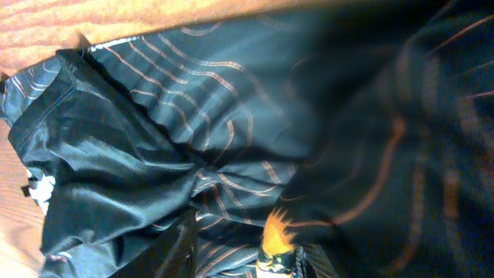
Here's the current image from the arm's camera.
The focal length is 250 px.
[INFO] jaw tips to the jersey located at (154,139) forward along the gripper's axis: 84 mm
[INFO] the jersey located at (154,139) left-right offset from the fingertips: left by 62 mm
